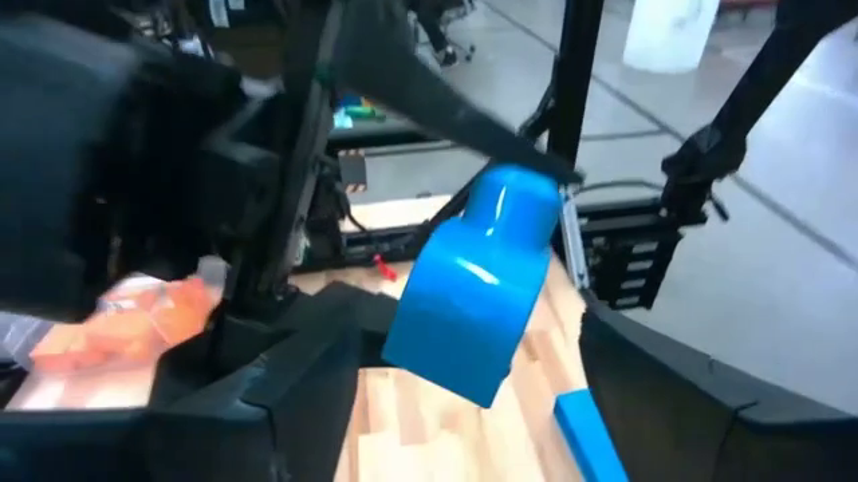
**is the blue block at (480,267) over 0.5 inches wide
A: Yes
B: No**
A

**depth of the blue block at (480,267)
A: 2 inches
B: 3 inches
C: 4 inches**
C

